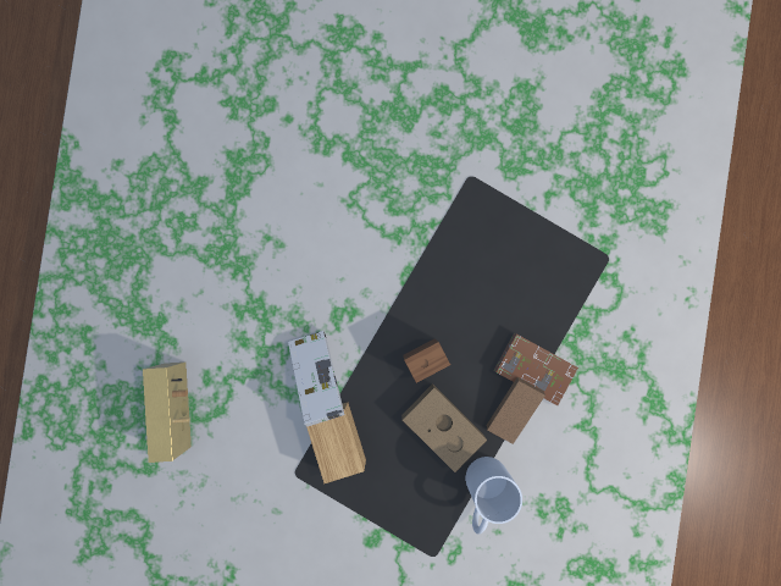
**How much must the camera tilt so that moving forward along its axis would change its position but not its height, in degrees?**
89

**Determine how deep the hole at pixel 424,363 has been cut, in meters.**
0.004

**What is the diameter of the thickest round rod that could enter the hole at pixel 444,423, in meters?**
0.028

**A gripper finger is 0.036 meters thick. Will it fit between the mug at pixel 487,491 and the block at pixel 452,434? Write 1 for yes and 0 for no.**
0

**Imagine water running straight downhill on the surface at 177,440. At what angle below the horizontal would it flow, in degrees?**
89

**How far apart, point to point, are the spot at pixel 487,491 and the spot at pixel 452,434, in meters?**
0.129

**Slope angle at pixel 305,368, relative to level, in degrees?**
27

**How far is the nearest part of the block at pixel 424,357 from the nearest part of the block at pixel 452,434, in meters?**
0.026

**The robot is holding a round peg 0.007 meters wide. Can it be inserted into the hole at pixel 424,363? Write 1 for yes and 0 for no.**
1

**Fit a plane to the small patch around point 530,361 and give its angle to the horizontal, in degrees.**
0

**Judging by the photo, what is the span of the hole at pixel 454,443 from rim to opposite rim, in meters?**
0.028

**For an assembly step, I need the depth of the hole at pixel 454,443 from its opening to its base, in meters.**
0.006

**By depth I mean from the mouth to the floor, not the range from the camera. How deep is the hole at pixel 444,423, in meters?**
0.013

